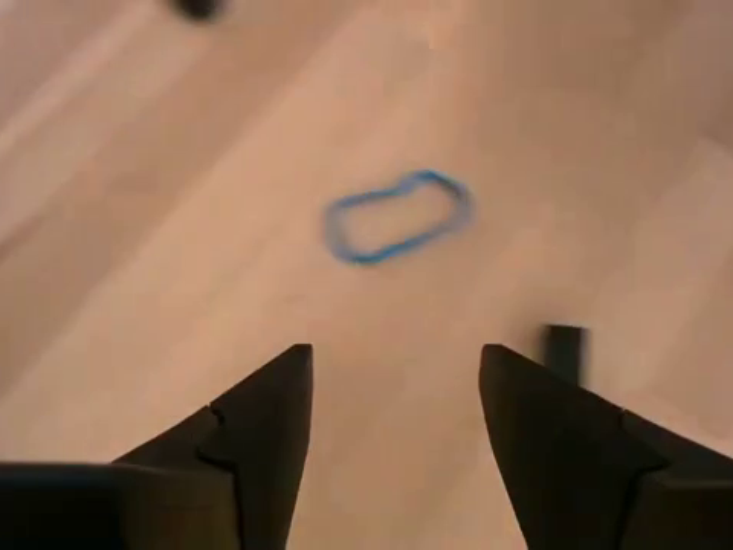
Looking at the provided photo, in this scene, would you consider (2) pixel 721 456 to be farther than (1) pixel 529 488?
No

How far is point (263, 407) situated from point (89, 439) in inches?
7.45

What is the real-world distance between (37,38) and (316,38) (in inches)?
5.71

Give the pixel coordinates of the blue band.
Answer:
[396, 217]

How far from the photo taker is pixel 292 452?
0.276ft

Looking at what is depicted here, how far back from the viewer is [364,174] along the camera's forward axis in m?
0.253

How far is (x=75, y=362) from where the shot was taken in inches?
8.69

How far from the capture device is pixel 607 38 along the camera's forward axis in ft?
0.926

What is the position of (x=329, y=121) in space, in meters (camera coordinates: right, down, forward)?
(-0.020, -0.079, 0.256)

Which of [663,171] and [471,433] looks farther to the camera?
[663,171]

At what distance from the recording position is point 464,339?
0.244 m

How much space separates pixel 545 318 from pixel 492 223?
0.177 ft

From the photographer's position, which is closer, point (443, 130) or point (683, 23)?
point (443, 130)

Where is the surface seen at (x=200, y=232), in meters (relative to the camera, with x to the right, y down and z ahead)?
(-0.081, -0.021, 0.238)

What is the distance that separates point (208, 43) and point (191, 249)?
0.365ft

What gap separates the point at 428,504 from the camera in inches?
9.01

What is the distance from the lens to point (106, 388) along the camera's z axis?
221 millimetres

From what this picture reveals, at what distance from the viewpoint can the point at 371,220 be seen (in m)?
0.249
